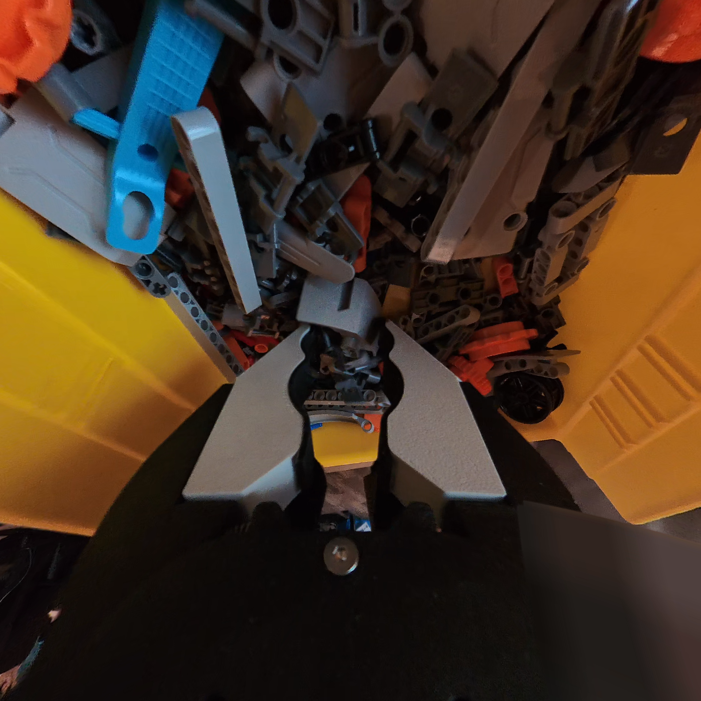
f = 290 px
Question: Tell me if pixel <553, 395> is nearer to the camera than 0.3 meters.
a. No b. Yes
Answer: b

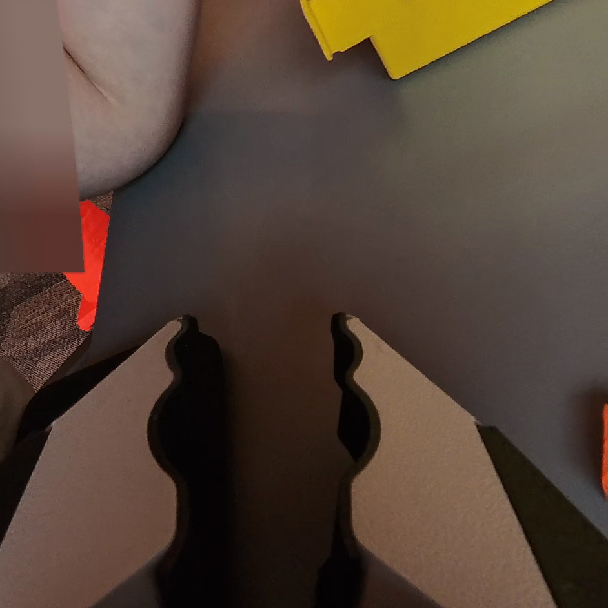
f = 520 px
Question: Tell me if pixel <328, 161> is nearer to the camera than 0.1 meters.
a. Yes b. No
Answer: b

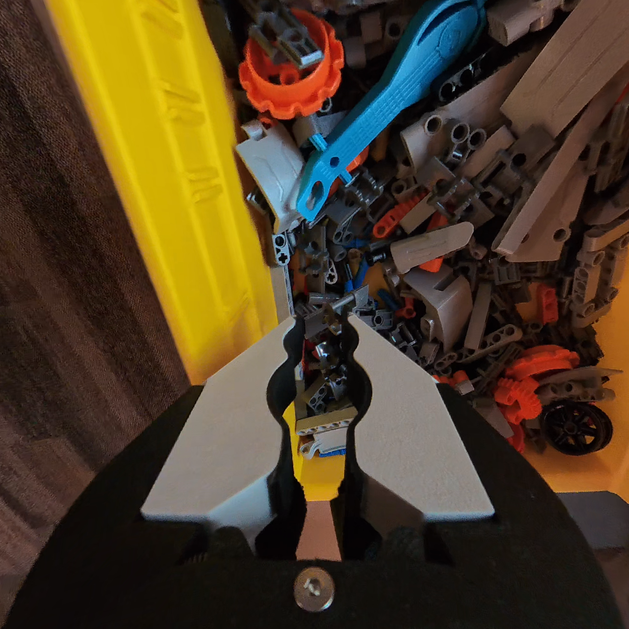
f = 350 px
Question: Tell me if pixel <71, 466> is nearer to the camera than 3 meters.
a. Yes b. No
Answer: a

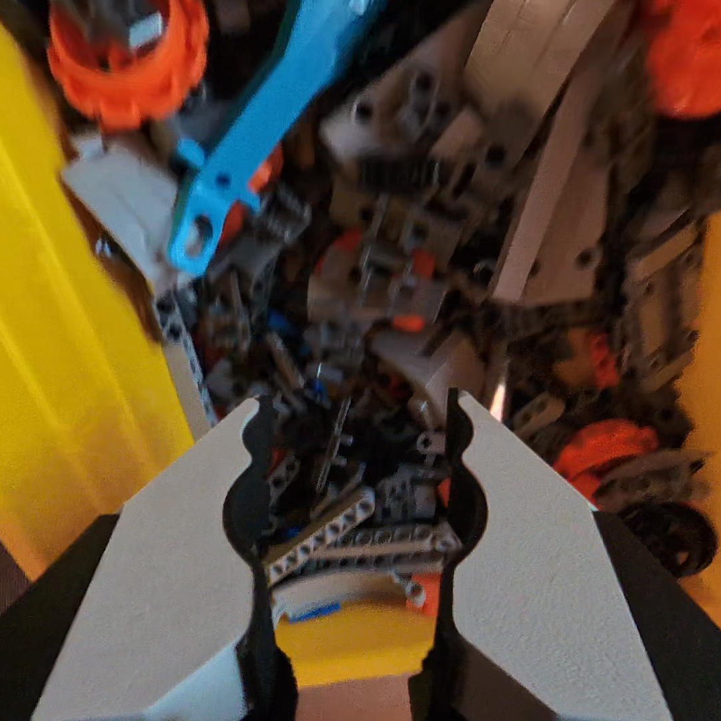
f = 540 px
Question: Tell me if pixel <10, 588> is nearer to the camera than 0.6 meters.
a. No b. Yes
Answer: a

